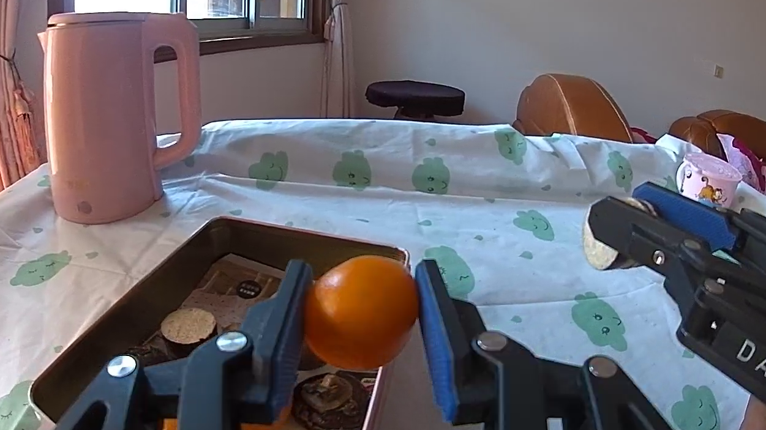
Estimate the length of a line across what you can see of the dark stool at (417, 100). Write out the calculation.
Actual span ≈ 56.8 cm
Endpoints: (366, 96), (463, 105)
Span in pixels = sqrt((463 - 366)^2 + (105 - 96)^2) = 97 px
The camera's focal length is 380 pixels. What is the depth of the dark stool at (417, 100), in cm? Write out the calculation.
Depth = focal length * actual span / span in pixels = 380 * 56.8 / 97 = 222.5 cm
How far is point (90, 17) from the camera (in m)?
0.258
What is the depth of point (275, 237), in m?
0.266
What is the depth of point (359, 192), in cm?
40.9
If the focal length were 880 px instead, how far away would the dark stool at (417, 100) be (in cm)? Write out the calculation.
Depth = focal length * actual span / span in pixels = 880 * 56.8 / 97 = 515.3 cm
